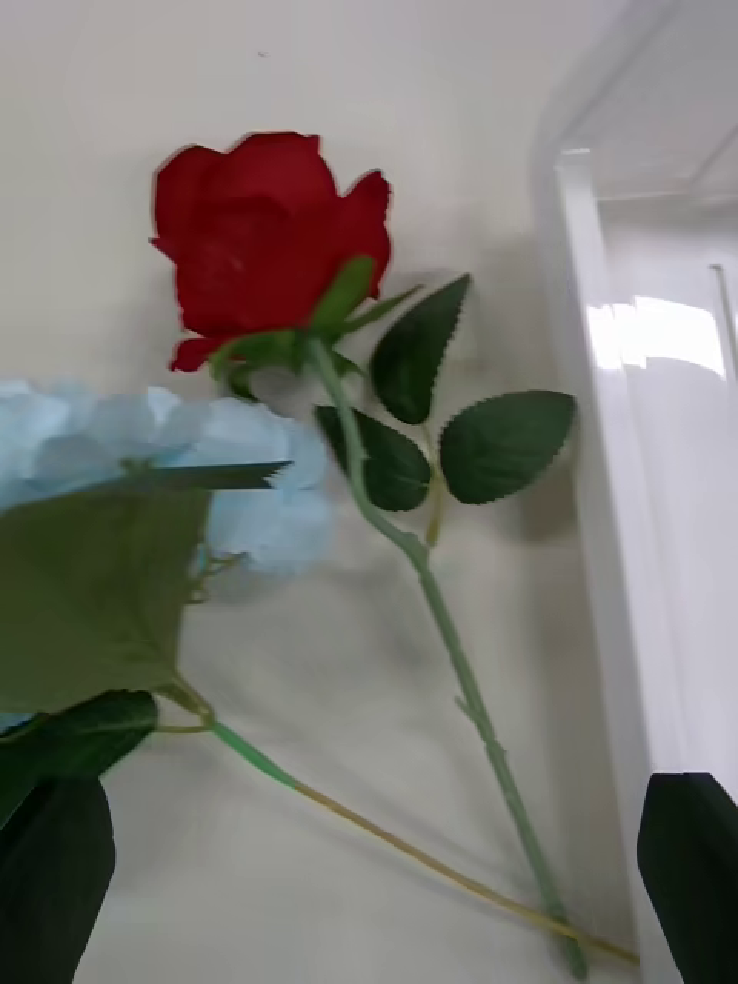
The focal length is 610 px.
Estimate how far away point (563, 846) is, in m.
0.22
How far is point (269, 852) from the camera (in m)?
0.22
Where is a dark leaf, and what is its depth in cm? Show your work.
Position in the image: (492, 449)
Opposite edges: (441, 468), (572, 419)
Apparent size = √((572 − 441)² + (468 − 419)²) = 140 px
Actual size ≈ 4.7 cm
Distance from the camera = focal length × actual size / apparent size = 610 × 4.7 / 140 = 20.5 cm
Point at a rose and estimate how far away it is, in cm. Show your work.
Position in the image: (262, 231)
Opposite edges: (172, 259), (385, 228)
Apparent size = √((385 − 172)² + (259 − 228)²) = 215 px
Actual size ≈ 6.8 cm
Distance from the camera = focal length × actual size / apparent size = 610 × 6.8 / 215 = 19.3 cm
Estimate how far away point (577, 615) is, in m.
0.23
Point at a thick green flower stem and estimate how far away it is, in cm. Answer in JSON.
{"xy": [418, 555], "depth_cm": 23.1}
